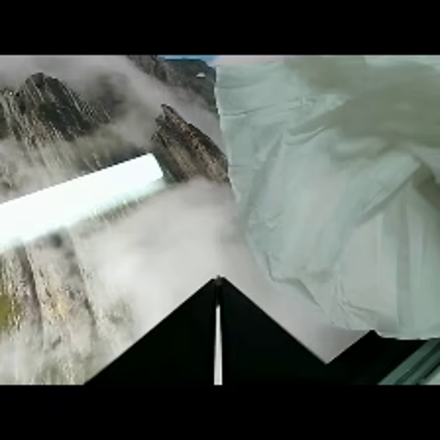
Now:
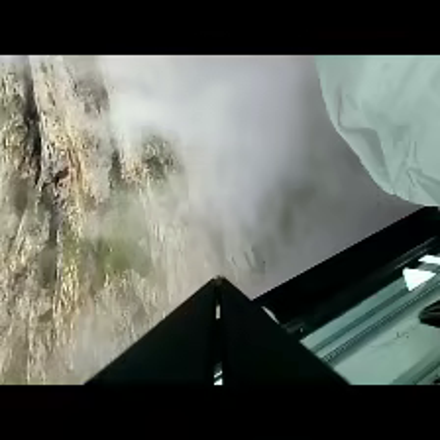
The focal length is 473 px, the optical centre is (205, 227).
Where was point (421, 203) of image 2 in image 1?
[358, 328]
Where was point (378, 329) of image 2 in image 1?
out of view
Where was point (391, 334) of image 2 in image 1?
out of view
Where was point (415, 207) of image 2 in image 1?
[355, 332]
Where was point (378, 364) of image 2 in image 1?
out of view
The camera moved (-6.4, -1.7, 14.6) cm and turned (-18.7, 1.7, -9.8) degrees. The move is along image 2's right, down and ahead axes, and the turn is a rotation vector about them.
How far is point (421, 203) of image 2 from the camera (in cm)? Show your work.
Same point in image 1: (358, 328)
Lens distortion: small
Corrected for the turn = (358, 328) rotated by (18.7, -1.7, 9.8) degrees = (333, 195)
Parallax in x = 333 - 421 = -88 px
Pixels from centre = 333 - 205 = 128 px
Depth = (focal length * move right - pixels from centre * move ahead) / parallax = (473 * (-6.4) - 128 * 14.6) / (-88) = (-3027.2 - 1868.8) / (-88) = -4896 / (-88) = 55.6 cm
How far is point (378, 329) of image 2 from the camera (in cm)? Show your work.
Same point in image 1: out of view, so can't triangulate
Depth ~ 55.4 cm
